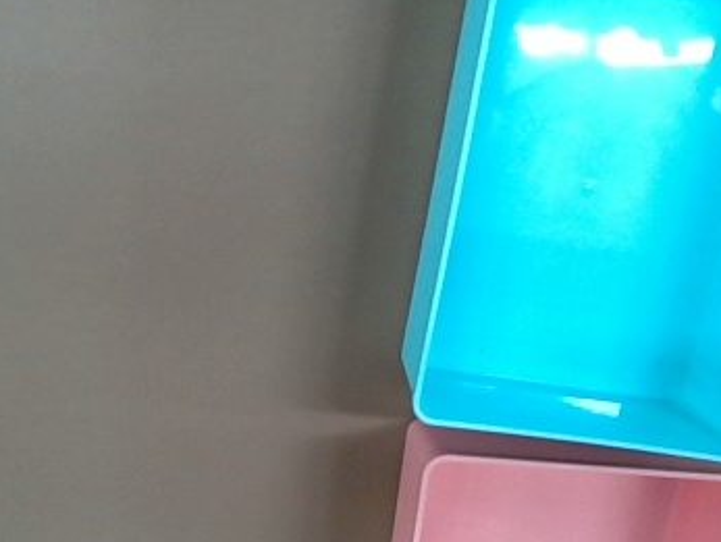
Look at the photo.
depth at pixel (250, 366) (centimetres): 54.4
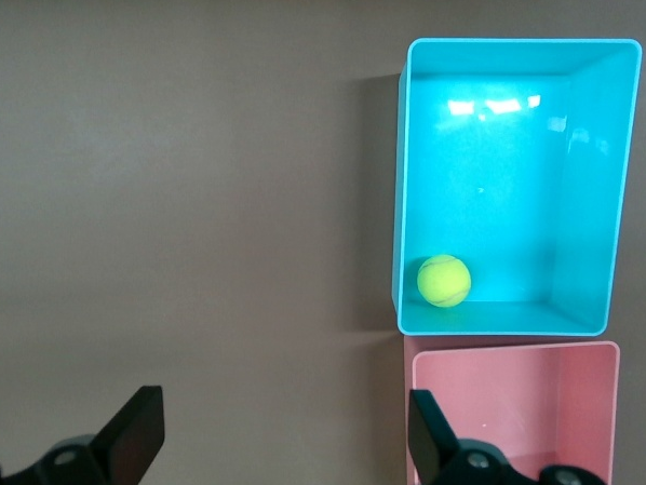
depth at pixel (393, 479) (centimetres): 58.5
